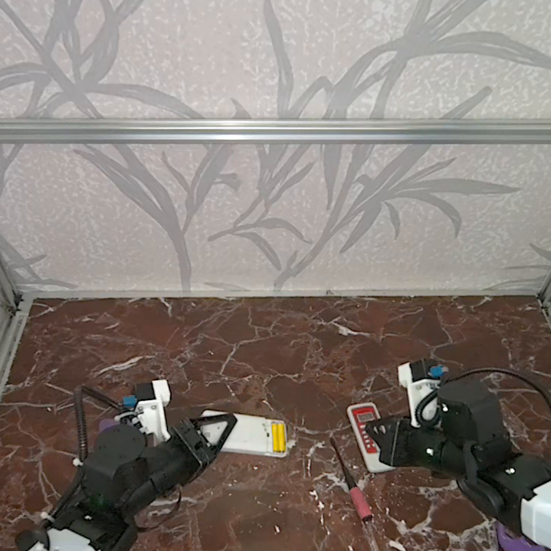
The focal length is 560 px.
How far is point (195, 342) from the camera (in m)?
1.168
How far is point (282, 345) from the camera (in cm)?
116.5
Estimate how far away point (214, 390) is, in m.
1.093
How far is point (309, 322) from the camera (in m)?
1.205
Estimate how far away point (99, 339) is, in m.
1.177
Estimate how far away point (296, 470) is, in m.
0.982
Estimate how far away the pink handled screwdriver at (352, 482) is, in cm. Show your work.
Edges: (338, 447), (367, 518)
True size: about 13.6 cm
Size in pixels = sqrt((367 - 338)^2 + (518 - 447)^2) = 77 px
Distance = focal length * true size / size in pixels = 560 * 13.6 / 77 = 98.9 cm
